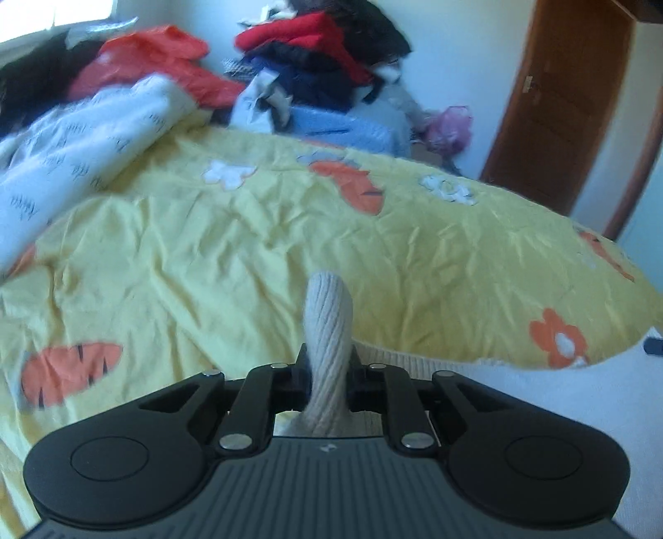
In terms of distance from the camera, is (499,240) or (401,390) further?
(499,240)

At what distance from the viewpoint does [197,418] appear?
0.221ft

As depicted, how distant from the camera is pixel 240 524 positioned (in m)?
0.04

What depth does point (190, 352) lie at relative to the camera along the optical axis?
0.553 feet

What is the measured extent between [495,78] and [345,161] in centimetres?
191.4

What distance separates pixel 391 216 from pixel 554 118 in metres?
2.19

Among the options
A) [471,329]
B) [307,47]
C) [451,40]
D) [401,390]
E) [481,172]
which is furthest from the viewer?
[481,172]

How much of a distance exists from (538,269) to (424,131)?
1591mm

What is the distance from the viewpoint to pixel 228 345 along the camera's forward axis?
177mm

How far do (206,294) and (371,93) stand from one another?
5.220 ft

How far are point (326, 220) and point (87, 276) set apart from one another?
227mm

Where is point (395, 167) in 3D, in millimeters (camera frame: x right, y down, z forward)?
(111, -172, 469)

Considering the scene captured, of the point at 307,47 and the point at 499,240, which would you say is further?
the point at 307,47

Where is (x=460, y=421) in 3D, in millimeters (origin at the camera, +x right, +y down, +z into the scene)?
(33, 37, 65)

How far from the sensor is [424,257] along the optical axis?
29.4 centimetres

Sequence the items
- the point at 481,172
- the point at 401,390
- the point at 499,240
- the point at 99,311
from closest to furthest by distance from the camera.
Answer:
the point at 401,390, the point at 99,311, the point at 499,240, the point at 481,172

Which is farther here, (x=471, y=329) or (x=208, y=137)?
(x=208, y=137)

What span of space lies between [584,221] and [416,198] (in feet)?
7.55

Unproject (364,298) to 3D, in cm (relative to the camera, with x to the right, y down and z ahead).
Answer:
(2.9, 1.9, 23.6)

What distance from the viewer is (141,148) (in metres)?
0.30

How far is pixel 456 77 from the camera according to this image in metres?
1.59

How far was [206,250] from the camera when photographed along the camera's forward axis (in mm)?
229

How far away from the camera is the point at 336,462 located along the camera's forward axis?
5.4 centimetres
